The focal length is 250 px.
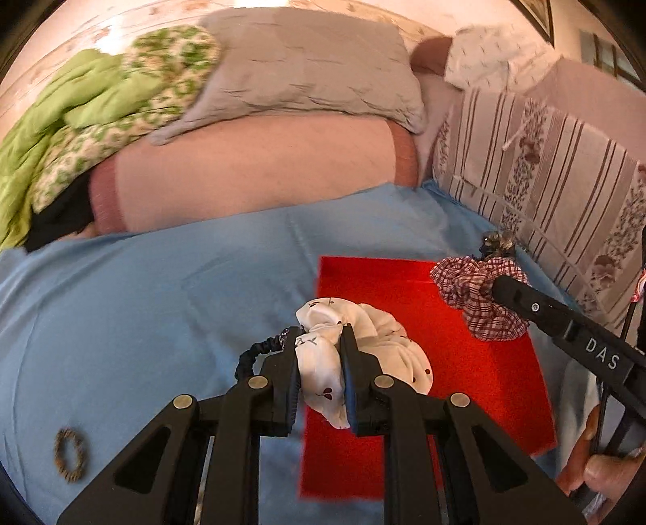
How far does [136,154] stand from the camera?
347 mm

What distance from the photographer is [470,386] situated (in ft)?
0.618

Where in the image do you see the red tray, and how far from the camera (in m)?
(484, 363), 0.205 m

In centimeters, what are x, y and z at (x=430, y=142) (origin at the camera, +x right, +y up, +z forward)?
(29.9, 34.5, 56.4)

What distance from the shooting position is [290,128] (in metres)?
0.448

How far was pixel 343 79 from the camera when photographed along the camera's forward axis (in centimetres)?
43.1

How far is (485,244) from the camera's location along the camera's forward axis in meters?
0.345

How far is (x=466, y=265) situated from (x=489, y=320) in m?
0.041

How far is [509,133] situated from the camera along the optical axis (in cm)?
34.6

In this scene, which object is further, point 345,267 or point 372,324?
point 345,267

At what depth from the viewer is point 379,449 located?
0.157 meters

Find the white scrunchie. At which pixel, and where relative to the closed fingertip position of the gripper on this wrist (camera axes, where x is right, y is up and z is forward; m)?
(387, 343), offset (0.035, -0.004, -0.009)

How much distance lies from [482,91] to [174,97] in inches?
26.08

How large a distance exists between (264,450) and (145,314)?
214 millimetres

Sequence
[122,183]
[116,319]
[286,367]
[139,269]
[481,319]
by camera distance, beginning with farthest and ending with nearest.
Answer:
[122,183] > [139,269] > [116,319] > [481,319] > [286,367]

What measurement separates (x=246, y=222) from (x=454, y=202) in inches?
19.72

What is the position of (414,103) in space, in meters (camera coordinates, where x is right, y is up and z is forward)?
(0.246, 0.435, 0.510)

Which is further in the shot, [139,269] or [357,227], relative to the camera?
[357,227]

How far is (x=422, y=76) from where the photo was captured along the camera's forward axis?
0.561m
